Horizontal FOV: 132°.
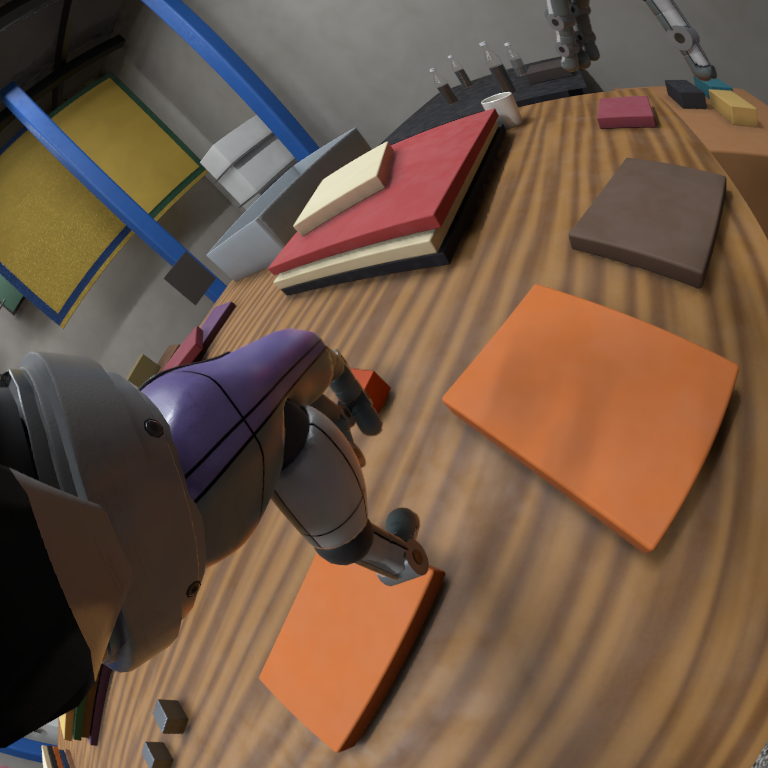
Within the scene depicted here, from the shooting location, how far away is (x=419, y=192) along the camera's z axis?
1.561 feet

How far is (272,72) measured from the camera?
2.060 meters

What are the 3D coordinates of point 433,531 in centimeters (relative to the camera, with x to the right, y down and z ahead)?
(4.3, 12.7, 26.6)

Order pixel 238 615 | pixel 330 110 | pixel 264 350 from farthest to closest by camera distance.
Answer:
1. pixel 330 110
2. pixel 238 615
3. pixel 264 350

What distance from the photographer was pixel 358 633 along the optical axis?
0.220 metres

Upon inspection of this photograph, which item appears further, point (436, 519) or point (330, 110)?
point (330, 110)

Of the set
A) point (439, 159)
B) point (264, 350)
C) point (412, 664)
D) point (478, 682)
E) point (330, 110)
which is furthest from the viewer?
point (330, 110)

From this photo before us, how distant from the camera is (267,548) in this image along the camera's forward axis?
0.356 metres

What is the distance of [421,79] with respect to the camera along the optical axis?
6.107ft

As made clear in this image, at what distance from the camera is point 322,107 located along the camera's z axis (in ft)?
7.746

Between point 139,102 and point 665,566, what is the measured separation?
5.087 meters

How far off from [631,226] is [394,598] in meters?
0.445

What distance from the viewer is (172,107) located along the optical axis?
2.564m

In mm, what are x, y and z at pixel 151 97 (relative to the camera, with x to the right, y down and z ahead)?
(-3000, -3697, 2406)

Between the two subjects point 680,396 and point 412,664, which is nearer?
point 680,396

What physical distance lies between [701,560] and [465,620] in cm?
18.3

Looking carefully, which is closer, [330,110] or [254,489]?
[254,489]

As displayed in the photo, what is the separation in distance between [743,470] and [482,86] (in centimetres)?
224.8

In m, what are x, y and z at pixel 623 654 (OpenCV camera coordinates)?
(0.161, 0.182, 0.130)

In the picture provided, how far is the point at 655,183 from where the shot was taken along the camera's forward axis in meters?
0.283

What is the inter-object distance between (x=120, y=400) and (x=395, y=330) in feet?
1.350

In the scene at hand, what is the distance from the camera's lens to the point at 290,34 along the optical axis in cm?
165.5

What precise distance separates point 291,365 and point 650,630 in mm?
270
